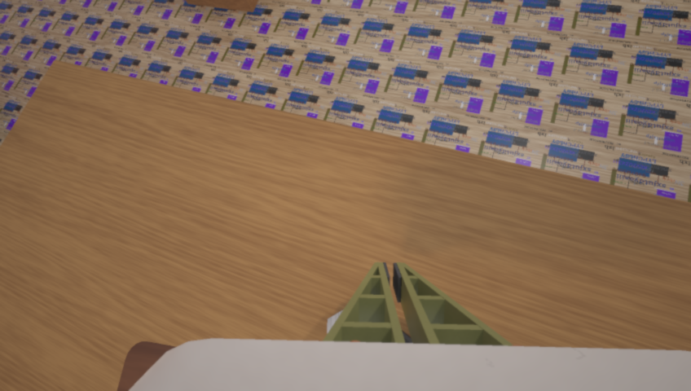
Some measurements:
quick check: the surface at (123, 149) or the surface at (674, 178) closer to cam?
the surface at (123, 149)

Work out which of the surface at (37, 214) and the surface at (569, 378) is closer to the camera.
the surface at (569, 378)

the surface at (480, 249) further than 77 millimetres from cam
yes

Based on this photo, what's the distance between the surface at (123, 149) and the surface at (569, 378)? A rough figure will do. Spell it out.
two hundred ninety-eight millimetres

